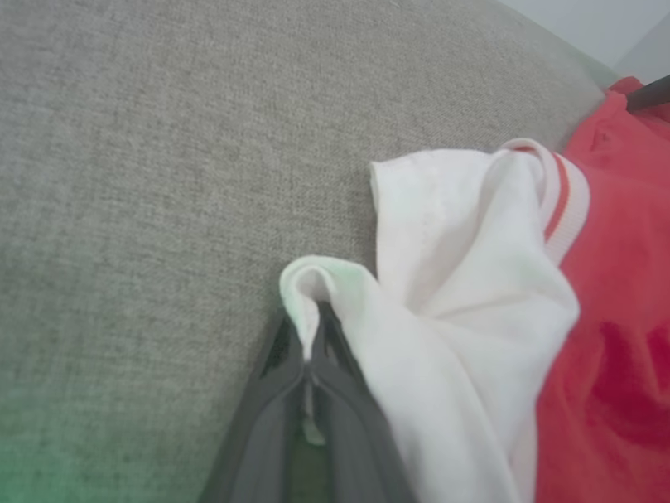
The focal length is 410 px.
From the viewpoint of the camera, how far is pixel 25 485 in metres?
0.060

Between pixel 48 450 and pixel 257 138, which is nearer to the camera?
pixel 48 450

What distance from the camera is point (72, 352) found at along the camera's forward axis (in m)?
0.069

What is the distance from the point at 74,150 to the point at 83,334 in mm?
39

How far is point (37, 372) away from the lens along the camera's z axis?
66mm

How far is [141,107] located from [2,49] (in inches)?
1.27

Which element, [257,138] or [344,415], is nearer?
[344,415]

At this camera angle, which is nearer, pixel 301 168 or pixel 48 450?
pixel 48 450

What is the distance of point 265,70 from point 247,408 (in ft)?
0.293

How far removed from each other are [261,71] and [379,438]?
0.317 ft

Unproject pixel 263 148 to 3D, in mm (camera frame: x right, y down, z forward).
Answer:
(-18, -26, 102)

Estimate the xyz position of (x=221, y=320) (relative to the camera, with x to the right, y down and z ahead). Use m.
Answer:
(-0.023, 0.014, 0.081)

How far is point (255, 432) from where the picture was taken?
0.210 feet

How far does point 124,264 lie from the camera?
7.7cm

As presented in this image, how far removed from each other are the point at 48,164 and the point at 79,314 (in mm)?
32

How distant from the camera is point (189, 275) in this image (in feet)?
0.266

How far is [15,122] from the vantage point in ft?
0.257

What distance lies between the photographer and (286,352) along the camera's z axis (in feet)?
0.265

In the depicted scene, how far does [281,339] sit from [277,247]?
0.022 metres

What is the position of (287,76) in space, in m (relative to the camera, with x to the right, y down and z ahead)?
(-0.014, -0.051, 0.116)

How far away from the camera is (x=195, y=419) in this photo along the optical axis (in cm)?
7.3
